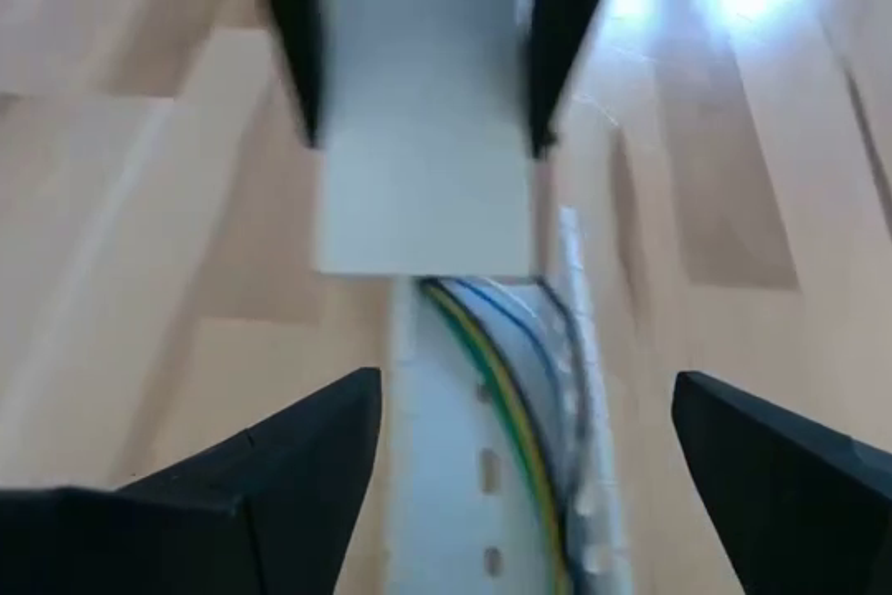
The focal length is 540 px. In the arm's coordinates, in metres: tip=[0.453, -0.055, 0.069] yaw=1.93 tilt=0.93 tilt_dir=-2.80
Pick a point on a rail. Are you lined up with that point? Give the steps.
Rail: at (445, 480)
Going straight down, the gripper lands at: (512, 489)
Error right in the image: about -0.022 m
Error up in the image: about 0.003 m
Image right, in the arm's axes = (cos(yaw), sin(yaw)) = (cos(1.93), sin(1.93)) = (-0.352, 0.936)
Image up, in the arm's axes = (-sin(yaw), cos(yaw)) = (-0.936, -0.352)
Move = error right * image right + error up * image up = -0.022 * (-0.352, 0.936) + 0.003 * (-0.936, -0.352) = (0.005, -0.022) m
New position = tip + move = (0.453, -0.055) + (0.005, -0.022) = (0.458, -0.077) m
Length of the move = sqrt(0.005^2 + (-0.022)^2) = 0.023 m
Lined up (within 0.02 m)? 0.023 >= 0.02, so no
